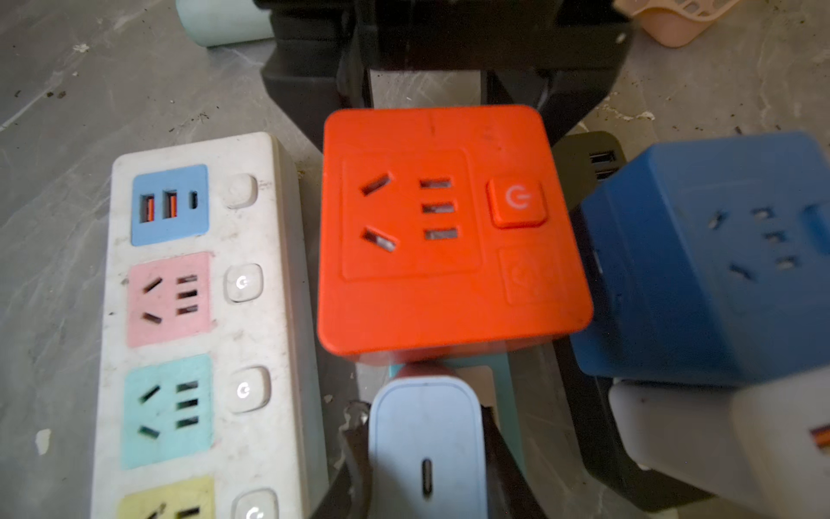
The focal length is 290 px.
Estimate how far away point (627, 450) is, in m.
0.115
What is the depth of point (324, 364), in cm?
15.0
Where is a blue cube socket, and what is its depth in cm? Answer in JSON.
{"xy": [718, 251], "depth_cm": 7.1}
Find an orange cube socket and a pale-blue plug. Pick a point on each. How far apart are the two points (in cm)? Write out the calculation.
Orange cube socket: at (449, 234), depth ~ 7.1 cm
Pale-blue plug: at (427, 471), depth ~ 7.3 cm
Offset across the image ~ 5.5 cm
Depth offset = 7.3 - 7.1 = 0.2 cm
Distance = sqrt(offset across the image**2 + depth offset**2) = sqrt(5.5**2 + 0.2**2) = 5.5 cm
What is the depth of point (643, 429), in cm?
10.2
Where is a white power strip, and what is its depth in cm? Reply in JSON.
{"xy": [279, 333], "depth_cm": 12.3}
